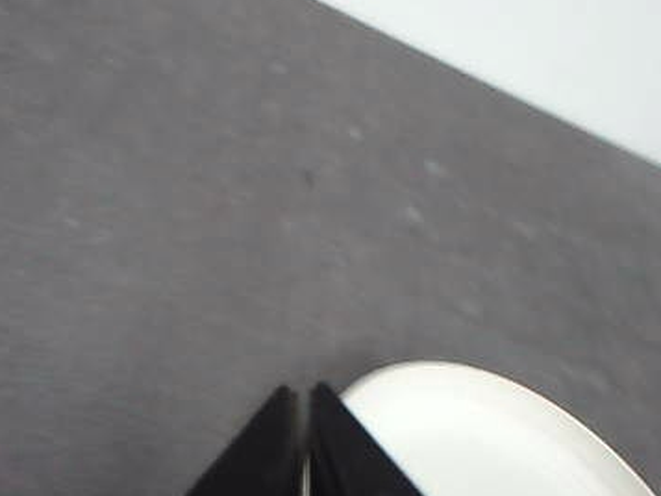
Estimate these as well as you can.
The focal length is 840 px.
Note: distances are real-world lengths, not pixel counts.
### I want to know how far point (402, 248) is from point (432, 330).
Approximately 6.4 centimetres.

### camera to point (93, 376) distance pls
Approximately 34.4 centimetres.

### Tell me the distance from the viewpoint to point (428, 439).
Approximately 40.5 centimetres.

### Depth estimate for point (23, 310), please.
Approximately 35.1 centimetres.

